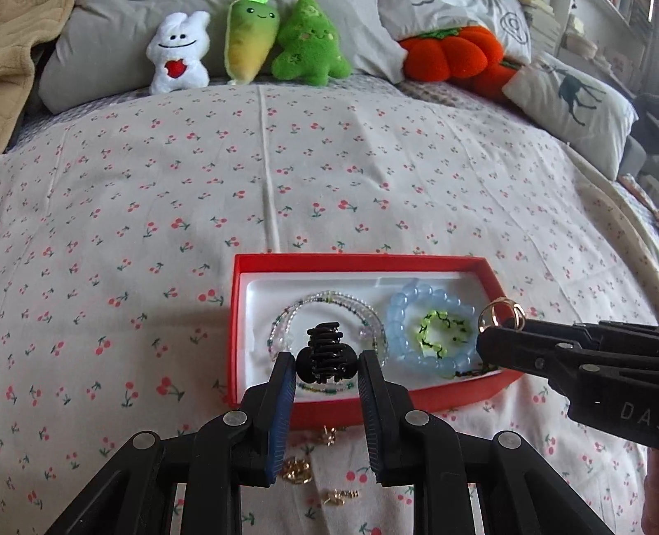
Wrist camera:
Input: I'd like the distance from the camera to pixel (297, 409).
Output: 0.128 m
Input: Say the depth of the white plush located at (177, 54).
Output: 0.391 m
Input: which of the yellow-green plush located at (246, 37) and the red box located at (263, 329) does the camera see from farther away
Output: the yellow-green plush
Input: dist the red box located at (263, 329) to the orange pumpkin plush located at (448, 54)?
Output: 0.823 m
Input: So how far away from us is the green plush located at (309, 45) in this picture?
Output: 0.456 m
